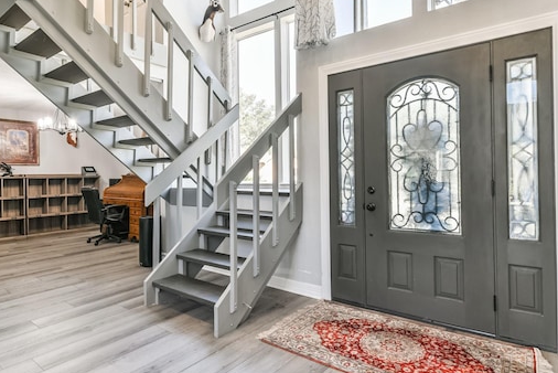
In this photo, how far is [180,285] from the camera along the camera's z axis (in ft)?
9.81

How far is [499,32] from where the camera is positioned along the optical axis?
7.98 feet

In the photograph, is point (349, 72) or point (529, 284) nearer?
point (529, 284)

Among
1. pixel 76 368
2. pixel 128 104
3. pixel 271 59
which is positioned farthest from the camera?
pixel 271 59

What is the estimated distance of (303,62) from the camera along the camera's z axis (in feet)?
11.2

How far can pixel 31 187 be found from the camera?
693cm

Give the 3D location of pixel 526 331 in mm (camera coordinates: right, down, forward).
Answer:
(1655, 967, 2433)

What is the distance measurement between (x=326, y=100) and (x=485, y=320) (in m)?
2.14

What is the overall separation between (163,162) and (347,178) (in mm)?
2094

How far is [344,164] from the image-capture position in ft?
10.5

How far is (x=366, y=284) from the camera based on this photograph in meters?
3.09

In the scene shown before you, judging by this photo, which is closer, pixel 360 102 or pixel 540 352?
pixel 540 352

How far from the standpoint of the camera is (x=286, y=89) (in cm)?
447

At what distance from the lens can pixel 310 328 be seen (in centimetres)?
271

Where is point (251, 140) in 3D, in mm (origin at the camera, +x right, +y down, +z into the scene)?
(-381, -645, 4881)

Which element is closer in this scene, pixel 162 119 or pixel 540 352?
pixel 540 352

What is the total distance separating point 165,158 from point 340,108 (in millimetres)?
1963

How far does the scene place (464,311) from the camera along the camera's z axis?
2655mm

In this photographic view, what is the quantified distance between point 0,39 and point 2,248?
399 centimetres

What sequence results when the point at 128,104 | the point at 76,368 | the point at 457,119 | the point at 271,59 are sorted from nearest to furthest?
the point at 76,368
the point at 457,119
the point at 128,104
the point at 271,59

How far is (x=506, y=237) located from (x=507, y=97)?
97 cm

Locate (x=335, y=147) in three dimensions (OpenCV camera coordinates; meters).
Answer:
(0.52, -0.36, 3.23)

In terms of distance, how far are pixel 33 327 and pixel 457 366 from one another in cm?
303
